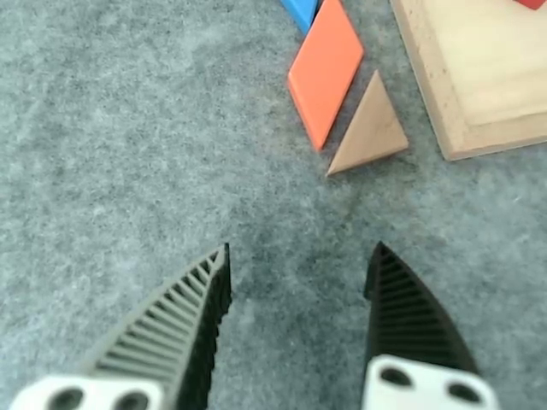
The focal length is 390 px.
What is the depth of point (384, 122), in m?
0.14
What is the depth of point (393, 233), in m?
0.14
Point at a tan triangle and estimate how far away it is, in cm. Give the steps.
Pixel: (369, 131)
Edges: (352, 122), (406, 148)
Size in pixels = √((406 − 352)² + (148 − 122)²) = 60 px
Physical size ≈ 2.2 cm
Distance = focal length × physical size / size in pixels = 390 × 2.2 / 60 = 14.3 cm
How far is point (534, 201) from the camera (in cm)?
14.3
